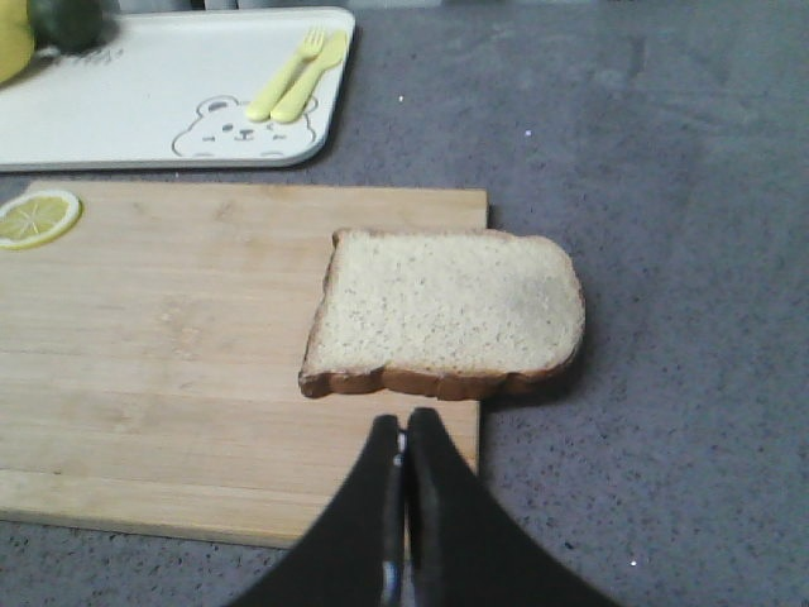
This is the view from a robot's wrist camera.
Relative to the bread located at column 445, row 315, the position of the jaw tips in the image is lower.
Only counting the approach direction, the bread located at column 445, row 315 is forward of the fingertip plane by 19.1 centimetres.
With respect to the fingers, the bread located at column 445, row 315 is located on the right.
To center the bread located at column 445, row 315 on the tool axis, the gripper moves 1.8 centimetres right and 5.2 centimetres down.
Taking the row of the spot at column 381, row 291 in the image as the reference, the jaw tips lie below it.
